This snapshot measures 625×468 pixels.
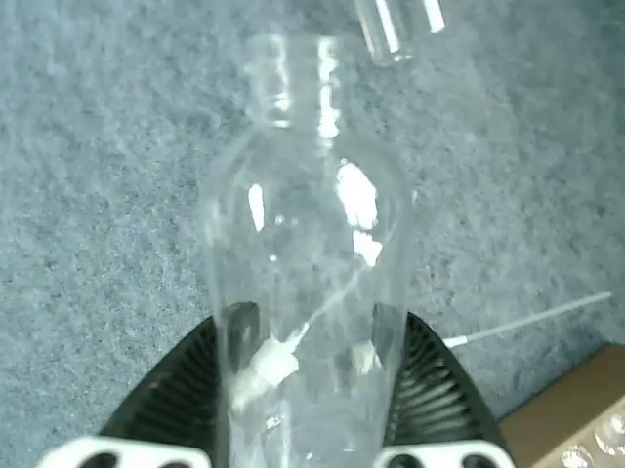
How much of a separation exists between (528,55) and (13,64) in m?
0.26

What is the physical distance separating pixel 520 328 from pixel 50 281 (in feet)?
0.82

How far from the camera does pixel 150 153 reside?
0.21 meters

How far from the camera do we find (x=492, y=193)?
0.814 feet

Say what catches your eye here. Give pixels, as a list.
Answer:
- clear bottle (308, 205)

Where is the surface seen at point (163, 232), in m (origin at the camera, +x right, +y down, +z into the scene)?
(-0.078, -0.001, 0.216)

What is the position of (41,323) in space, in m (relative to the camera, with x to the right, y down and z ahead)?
(-0.133, 0.042, 0.209)

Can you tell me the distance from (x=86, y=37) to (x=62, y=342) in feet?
0.47

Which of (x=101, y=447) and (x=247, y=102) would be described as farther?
(x=247, y=102)

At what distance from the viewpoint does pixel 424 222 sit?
0.791 feet

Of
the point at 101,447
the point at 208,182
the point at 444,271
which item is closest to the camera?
the point at 101,447

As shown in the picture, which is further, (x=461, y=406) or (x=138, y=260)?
(x=138, y=260)

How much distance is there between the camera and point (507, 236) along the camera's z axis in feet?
0.82

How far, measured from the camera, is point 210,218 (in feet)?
0.64

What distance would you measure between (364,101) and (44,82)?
0.498 feet

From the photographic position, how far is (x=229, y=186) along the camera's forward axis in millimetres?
180

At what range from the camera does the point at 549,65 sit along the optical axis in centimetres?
25.0

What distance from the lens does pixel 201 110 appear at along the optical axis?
215mm
